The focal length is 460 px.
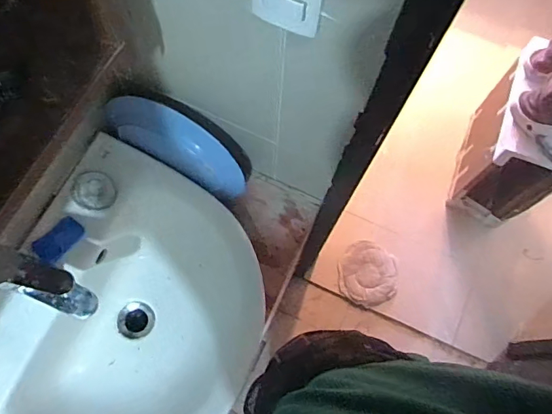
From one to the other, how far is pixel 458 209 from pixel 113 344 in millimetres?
1105

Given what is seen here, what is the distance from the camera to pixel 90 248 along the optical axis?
2.315ft

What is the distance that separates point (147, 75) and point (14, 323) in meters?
0.40

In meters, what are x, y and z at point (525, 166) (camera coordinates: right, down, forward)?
(0.638, -0.105, 1.172)

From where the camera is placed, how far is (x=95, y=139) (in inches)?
28.69

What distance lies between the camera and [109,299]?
0.77 metres

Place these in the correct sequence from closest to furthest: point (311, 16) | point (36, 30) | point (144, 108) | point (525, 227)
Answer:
1. point (311, 16)
2. point (36, 30)
3. point (144, 108)
4. point (525, 227)

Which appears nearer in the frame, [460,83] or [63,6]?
[63,6]

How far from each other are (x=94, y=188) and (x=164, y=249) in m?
0.16

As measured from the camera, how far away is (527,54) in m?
1.17

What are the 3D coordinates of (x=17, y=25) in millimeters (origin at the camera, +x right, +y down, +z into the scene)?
(-258, -181, 457)

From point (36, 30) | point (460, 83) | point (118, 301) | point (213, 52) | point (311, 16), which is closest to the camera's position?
point (311, 16)

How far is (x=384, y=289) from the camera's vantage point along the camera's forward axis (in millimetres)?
1375

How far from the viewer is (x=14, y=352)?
650 millimetres

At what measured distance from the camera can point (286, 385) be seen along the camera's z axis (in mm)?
614

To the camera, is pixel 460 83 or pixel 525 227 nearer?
pixel 525 227

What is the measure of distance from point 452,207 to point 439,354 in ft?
1.48

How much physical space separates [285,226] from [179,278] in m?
0.20

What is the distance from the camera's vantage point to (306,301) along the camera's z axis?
54.96 inches

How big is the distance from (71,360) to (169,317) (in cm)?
16.3

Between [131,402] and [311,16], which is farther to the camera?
[131,402]

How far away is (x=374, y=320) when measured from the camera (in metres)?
1.33

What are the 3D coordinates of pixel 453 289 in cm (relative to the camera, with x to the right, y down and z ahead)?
(53.4, 24.9, 138.1)
